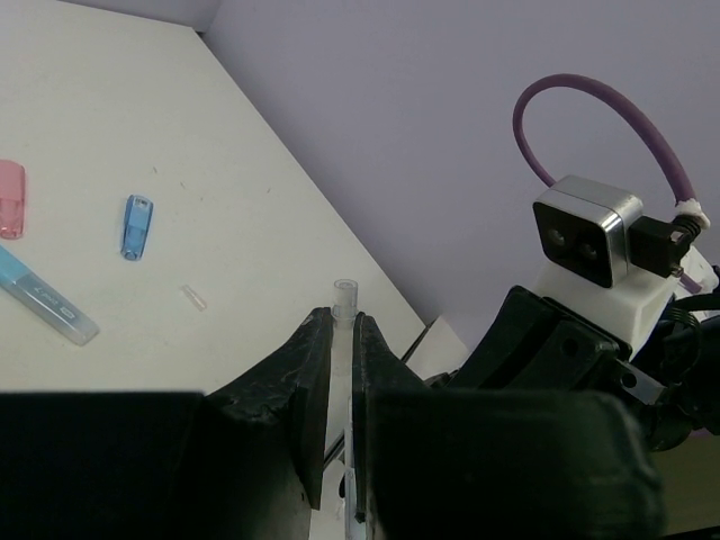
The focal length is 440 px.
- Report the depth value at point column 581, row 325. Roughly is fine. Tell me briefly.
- Around 195 millimeters.
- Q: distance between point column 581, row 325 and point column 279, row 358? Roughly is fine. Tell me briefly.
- Best guess: 149 millimeters.
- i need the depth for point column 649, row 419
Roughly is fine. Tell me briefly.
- Roughly 225 millimeters.
